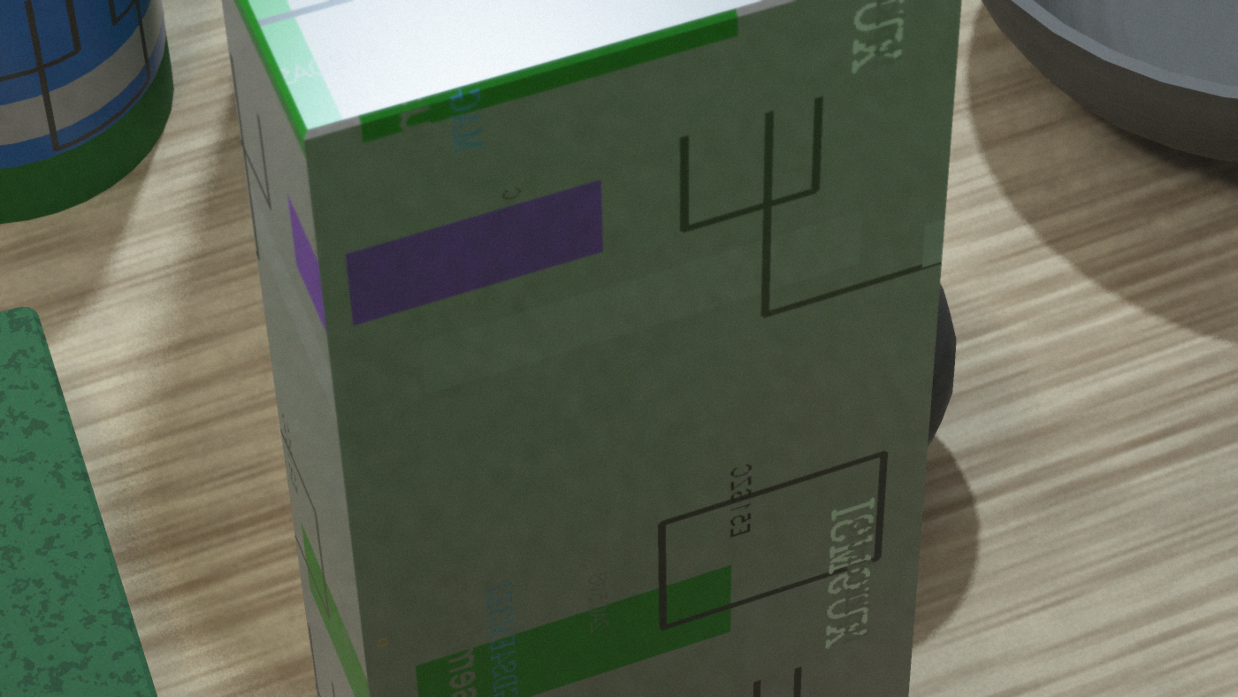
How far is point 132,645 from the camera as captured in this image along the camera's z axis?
0.587 meters

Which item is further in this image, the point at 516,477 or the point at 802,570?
the point at 802,570

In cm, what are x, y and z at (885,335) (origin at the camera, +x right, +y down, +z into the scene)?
(3.7, -0.2, 50.1)

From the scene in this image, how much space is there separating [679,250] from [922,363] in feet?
0.174

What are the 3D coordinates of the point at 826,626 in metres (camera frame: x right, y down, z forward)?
(0.031, 0.042, 0.548)

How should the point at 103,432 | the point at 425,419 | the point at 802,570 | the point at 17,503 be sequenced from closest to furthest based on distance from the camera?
the point at 425,419 → the point at 802,570 → the point at 17,503 → the point at 103,432

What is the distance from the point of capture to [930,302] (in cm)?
49.9

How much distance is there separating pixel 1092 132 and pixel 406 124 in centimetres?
29.0

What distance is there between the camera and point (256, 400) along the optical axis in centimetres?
66.0

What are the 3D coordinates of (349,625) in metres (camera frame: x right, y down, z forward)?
(-0.038, 0.039, 0.516)

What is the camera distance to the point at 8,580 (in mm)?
596

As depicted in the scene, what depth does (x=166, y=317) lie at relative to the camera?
2.211 feet

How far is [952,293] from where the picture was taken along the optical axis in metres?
0.675

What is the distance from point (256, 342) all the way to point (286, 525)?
0.043m

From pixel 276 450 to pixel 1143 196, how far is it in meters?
0.172

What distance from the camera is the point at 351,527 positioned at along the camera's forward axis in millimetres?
488

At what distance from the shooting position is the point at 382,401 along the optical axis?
0.471 meters

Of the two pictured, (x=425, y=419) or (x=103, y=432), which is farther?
(x=103, y=432)

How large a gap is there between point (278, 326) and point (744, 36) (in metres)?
0.088

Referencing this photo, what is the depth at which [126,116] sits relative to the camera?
0.688 m

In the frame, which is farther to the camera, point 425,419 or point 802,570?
point 802,570

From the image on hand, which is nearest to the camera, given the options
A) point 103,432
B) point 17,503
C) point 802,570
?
point 802,570

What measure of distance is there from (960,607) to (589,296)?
17.6 centimetres
